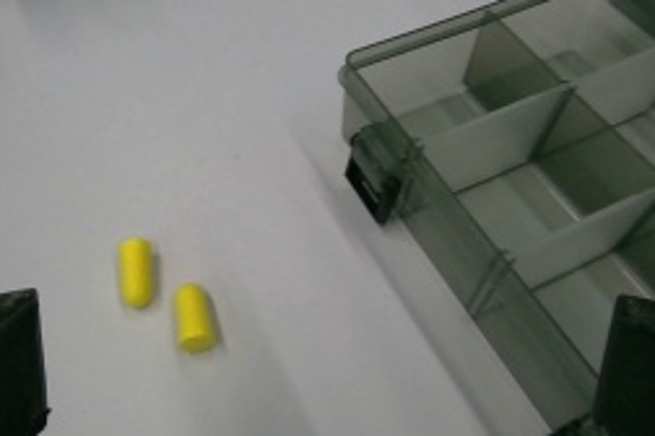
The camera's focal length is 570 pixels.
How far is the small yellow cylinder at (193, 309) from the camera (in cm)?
20.4
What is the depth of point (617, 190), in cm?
19.6
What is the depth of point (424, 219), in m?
0.199
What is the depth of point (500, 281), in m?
0.169
